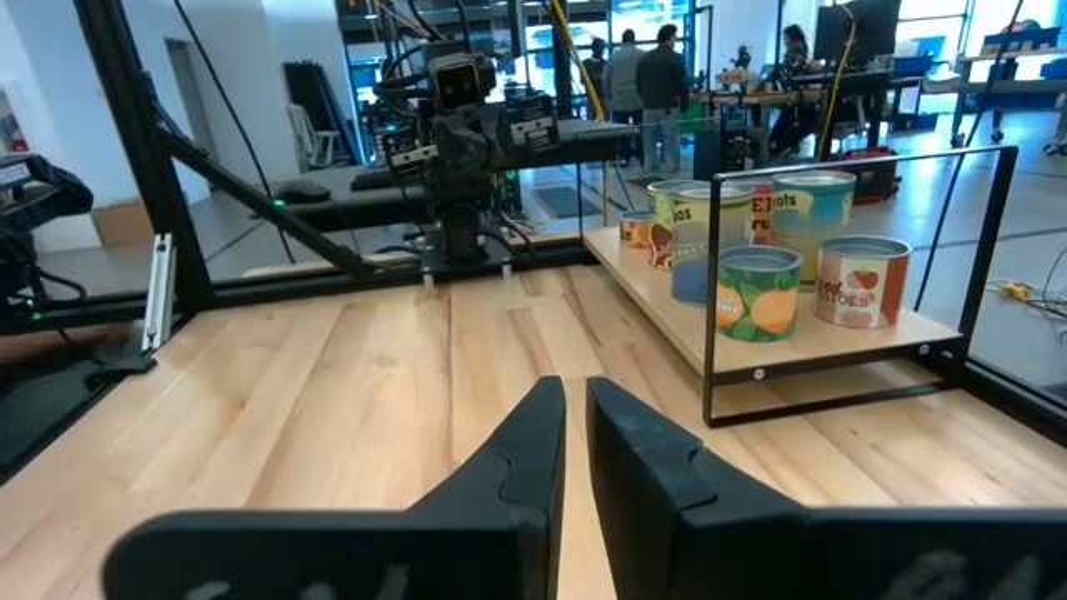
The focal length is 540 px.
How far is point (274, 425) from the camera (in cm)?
44.3
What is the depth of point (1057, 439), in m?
0.346
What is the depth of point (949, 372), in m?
0.409
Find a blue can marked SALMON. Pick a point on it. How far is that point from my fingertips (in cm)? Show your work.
Where the fingertips would meet: at (583, 395), depth ≈ 10.9 cm
Blue can marked SALMON: at (812, 194), depth ≈ 46.4 cm
Ahead = object depth − fingertip depth = 46.4 − 10.9 = 35.5 cm
Right of the fingertips ≈ 23.3 cm
Down from the fingertips ≈ -11.4 cm
Total distance = √(ahead² + right² + down²) = √(35.5² + 23.3² + (-11.4)²) = 44.0 cm
